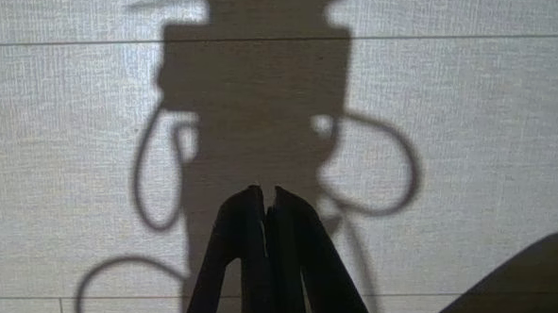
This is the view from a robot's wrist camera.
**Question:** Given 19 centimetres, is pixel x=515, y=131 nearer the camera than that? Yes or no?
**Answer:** no

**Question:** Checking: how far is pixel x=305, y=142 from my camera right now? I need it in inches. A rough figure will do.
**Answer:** 18

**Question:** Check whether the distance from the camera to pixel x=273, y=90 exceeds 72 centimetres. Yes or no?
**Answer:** no

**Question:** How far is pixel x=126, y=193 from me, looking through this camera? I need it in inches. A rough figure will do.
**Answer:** 18

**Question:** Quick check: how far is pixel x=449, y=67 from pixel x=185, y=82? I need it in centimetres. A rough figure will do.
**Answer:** 18

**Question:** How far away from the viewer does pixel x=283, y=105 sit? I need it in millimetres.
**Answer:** 447

